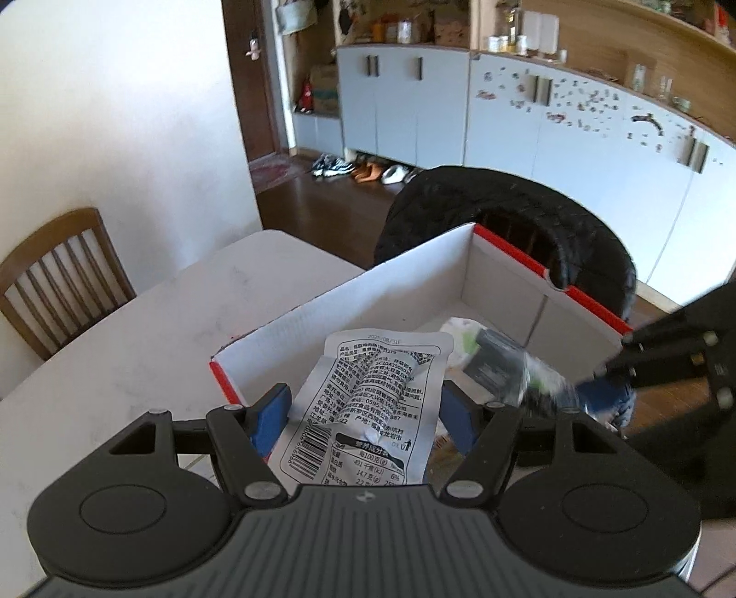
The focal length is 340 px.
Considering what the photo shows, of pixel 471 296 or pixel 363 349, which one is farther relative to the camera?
pixel 471 296

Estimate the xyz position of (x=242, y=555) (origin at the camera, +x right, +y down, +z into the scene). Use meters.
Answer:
(-0.020, 0.040, 0.042)

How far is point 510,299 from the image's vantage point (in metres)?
0.333

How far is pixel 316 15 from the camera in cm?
195.3

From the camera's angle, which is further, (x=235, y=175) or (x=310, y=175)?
(x=310, y=175)

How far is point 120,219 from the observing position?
85.6cm

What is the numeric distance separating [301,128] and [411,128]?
3.684ft

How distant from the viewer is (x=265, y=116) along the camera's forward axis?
2.584 m

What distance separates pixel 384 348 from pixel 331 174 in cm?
246.7

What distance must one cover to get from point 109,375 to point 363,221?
1756 millimetres

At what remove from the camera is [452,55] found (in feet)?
4.665

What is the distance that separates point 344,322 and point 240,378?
0.099 metres

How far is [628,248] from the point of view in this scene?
136.1 cm

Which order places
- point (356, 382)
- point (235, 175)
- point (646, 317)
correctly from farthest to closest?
point (646, 317), point (235, 175), point (356, 382)

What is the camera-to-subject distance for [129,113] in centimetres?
70.9

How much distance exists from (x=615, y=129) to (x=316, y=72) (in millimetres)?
2021

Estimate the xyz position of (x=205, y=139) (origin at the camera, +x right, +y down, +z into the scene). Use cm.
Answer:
(-52.0, -55.0, 95.1)

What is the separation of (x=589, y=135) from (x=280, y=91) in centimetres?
230.6

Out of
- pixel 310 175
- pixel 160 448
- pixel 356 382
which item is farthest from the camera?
pixel 310 175

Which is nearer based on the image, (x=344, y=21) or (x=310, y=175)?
(x=344, y=21)

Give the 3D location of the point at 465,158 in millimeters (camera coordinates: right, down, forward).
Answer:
(574, -848, 1775)

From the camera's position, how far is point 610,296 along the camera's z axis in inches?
18.10

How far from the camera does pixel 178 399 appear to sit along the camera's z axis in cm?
32.0
